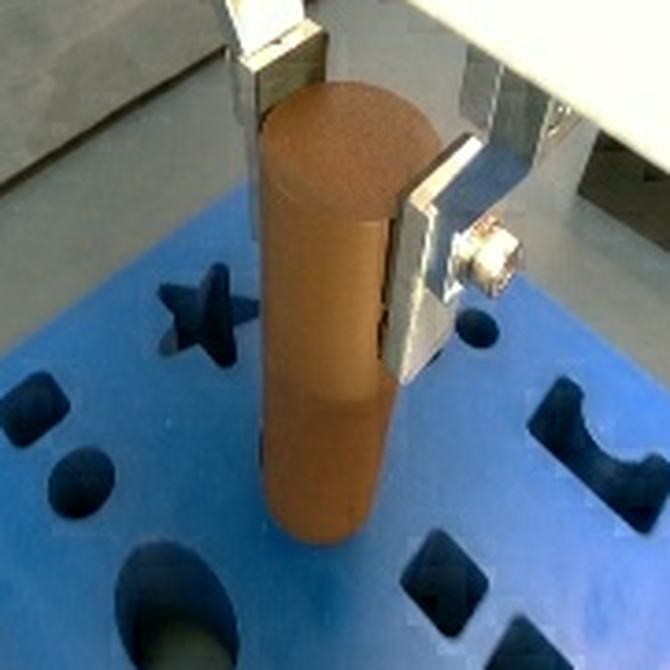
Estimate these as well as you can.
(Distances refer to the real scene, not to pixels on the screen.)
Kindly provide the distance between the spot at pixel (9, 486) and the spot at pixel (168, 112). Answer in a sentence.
The segment joining the spot at pixel (9, 486) and the spot at pixel (168, 112) has a length of 26.2 cm.
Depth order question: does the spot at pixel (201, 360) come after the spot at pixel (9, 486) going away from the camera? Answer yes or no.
Yes
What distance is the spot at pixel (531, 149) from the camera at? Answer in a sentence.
Measured from the camera, the spot at pixel (531, 149) is 10.2 cm away.
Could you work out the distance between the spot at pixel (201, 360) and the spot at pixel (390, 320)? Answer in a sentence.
Measured in 3D, the distance from the spot at pixel (201, 360) to the spot at pixel (390, 320) is 11.3 cm.
